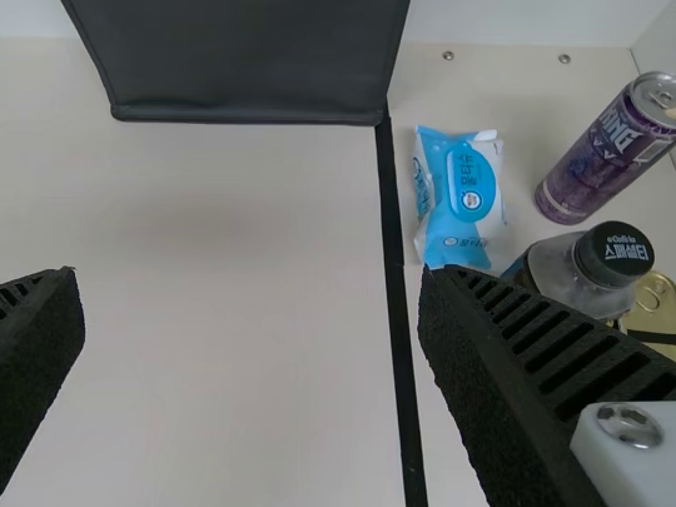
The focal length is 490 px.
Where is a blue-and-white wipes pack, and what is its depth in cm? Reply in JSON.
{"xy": [456, 167], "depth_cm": 44.6}
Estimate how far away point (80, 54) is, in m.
0.584
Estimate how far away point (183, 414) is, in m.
0.413
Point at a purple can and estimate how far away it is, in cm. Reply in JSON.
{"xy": [642, 123], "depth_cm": 35.6}
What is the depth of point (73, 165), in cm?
51.7
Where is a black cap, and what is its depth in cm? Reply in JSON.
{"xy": [615, 254], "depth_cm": 29.3}
